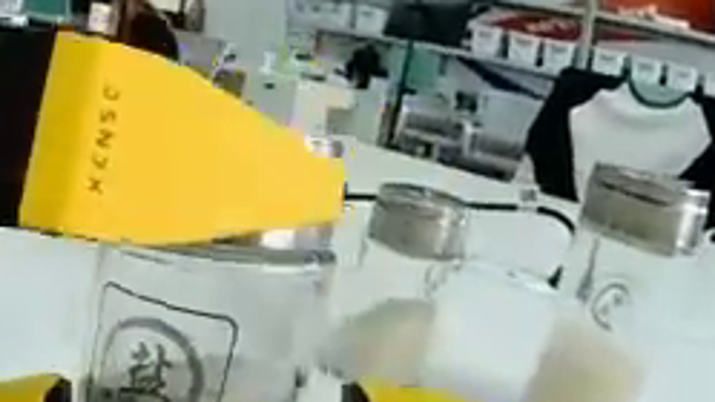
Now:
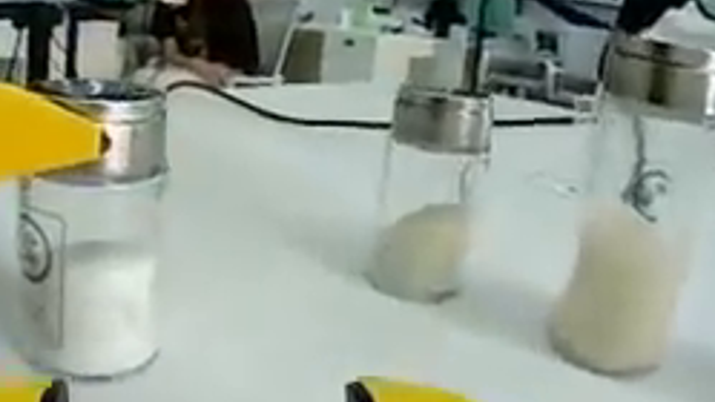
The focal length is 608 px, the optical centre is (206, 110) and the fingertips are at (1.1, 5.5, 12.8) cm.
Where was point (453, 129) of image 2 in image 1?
[429, 236]
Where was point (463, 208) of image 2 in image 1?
[427, 305]
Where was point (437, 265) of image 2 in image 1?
[399, 362]
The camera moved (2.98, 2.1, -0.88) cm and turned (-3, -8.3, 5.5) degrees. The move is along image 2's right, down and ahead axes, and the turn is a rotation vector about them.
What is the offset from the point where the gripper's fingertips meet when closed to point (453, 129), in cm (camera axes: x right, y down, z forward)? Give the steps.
In image 1: (429, 236)
Lens distortion: significant, but it mostly cancels in the depth
Corrected for the turn = (429, 236) rotated by (3, 8.3, -5.5) degrees = (543, 183)
Disparity in x = 543 − 453 = 90 px
Pixels from centre = 543 − 206 = 337 px
Depth = (focal length × move right − pixels from centre × move ahead) ÷ disparity = (608 × 2.98 − 337 × (-0.88)) ÷ 90 = (1811.84 − (-296.56)) ÷ 90 = 2108.4 ÷ 90 = 23.4 cm
Right of the camera ≈ 10.1 cm
Down from the camera ≈ 0.8 cm
Offset = (right, down, depth) − fingertips = (10.1, 0.8, 23.4) − (1.1, 5.5, 12.8) = (9.0, -4.7, 10.6) cm
Between the fingers? no
